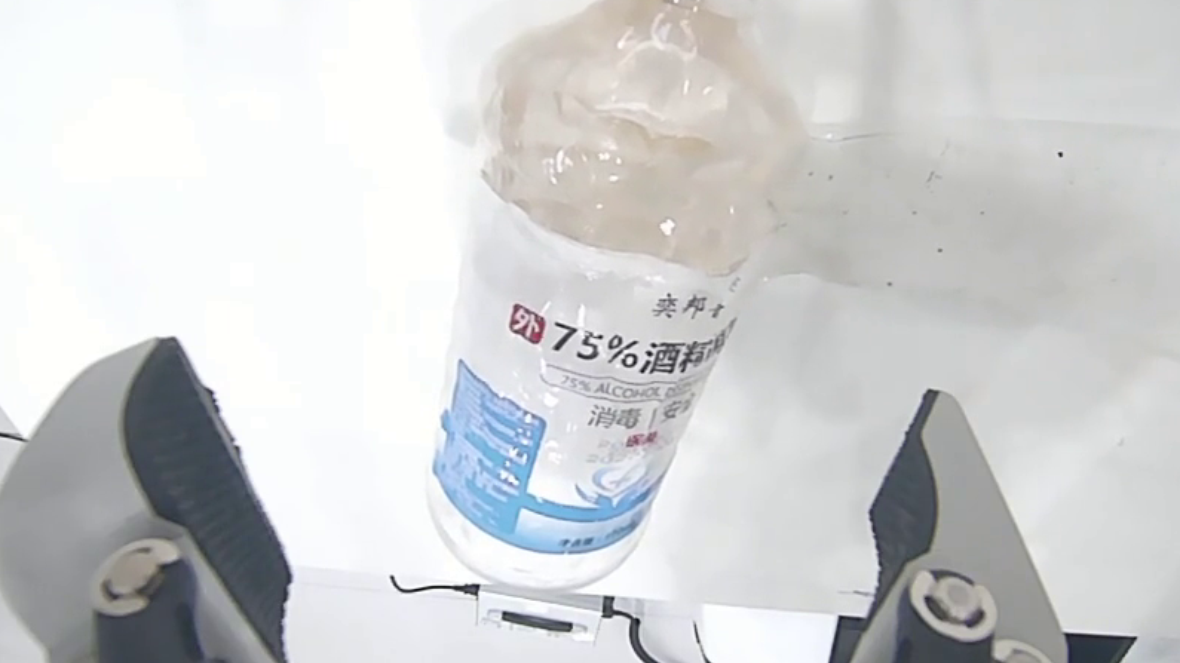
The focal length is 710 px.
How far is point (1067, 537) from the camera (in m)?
0.251
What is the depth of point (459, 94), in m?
0.172
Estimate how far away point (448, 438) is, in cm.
17.4
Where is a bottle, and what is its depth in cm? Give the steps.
Location: (641, 131)
Endpoints: (482, 171), (773, 227)
Span in the image = √((773 − 482)² + (227 − 171)²) = 296 px
Actual span ≈ 5.7 cm
Depth = focal length × actual span / span in the image = 710 × 5.7 / 296 = 13.7 cm
